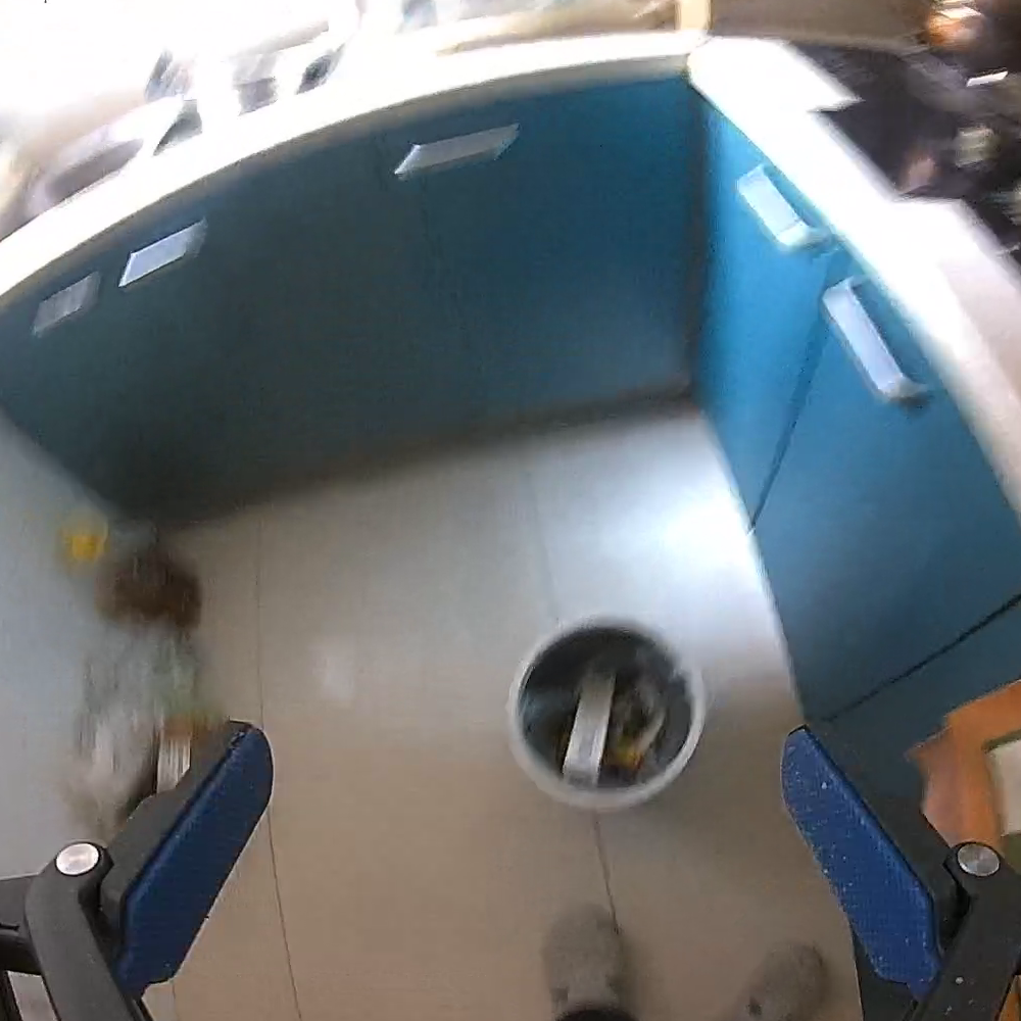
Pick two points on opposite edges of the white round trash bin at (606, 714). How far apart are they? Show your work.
Real span ≈ 24.5 cm
Edge pixels: (538, 786), (668, 645)
Apparent span = sqrt((668 - 538)^2 + (786 - 645)^2) = 192 px
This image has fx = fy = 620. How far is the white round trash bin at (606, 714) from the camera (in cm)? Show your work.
Distance = focal length * real span / apparent span = 620 * 24.5 / 192 = 79.1 cm
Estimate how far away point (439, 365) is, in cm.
101.3
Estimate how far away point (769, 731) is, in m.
0.937
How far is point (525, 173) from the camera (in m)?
0.697
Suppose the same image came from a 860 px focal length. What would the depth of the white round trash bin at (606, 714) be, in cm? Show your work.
Distance = focal length * real span / apparent span = 860 * 24.5 / 192 = 109.7 cm
